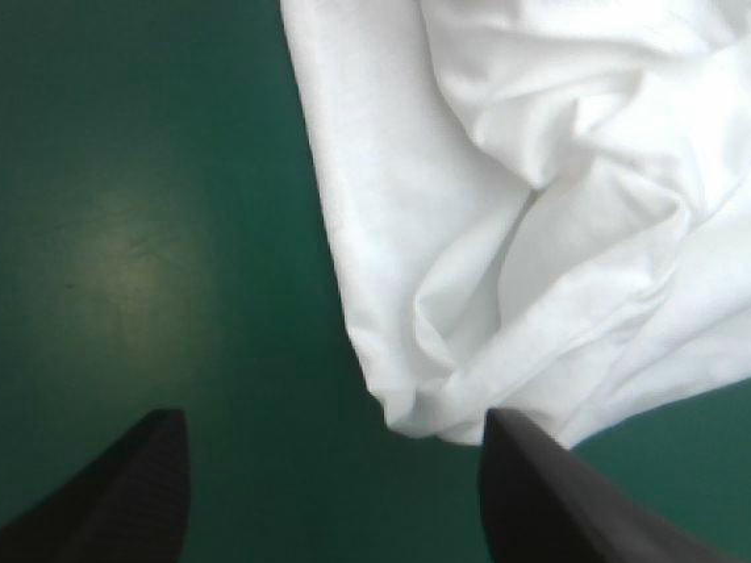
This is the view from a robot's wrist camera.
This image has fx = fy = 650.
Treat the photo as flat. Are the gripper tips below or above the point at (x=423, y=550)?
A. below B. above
B
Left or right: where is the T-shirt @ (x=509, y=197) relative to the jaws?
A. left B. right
B
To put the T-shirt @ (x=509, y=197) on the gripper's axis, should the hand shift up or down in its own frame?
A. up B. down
A
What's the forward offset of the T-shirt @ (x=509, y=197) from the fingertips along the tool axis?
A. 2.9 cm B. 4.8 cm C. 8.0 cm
C
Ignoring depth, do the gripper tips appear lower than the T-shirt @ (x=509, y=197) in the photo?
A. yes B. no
A
